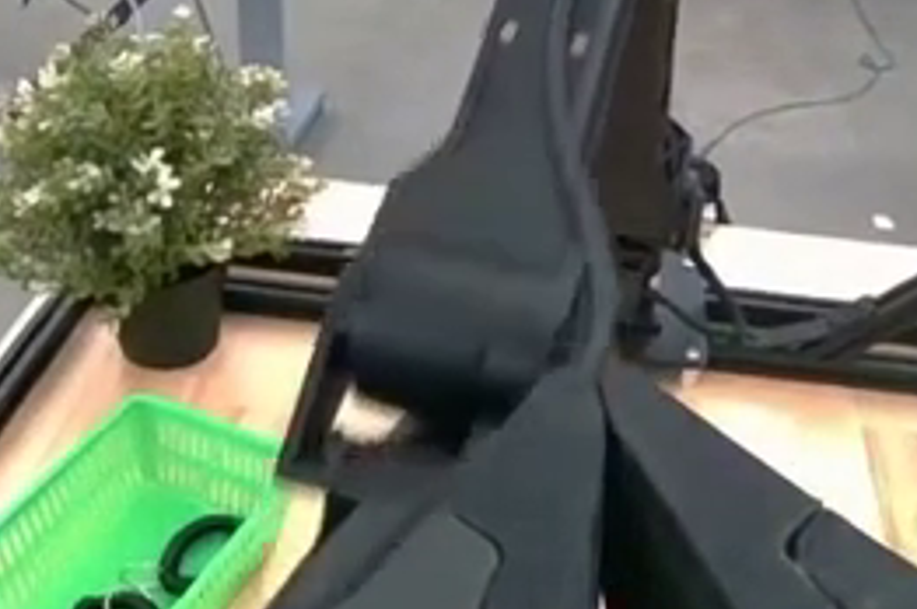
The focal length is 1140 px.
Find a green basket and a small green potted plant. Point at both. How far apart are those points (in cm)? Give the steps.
Green basket: pixel (162, 467), depth ≈ 64.6 cm
Small green potted plant: pixel (148, 183), depth ≈ 61.9 cm
Gap across the image ≈ 16.1 cm
Depth gap = 64.6 - 61.9 = 2.7 cm
Straight-line distance = √(gap across the image² + depth gap²) = √(16.1² + 2.7²) = 16.3 cm
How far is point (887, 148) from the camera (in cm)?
292.0
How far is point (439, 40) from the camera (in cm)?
325.0
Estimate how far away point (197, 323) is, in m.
0.72
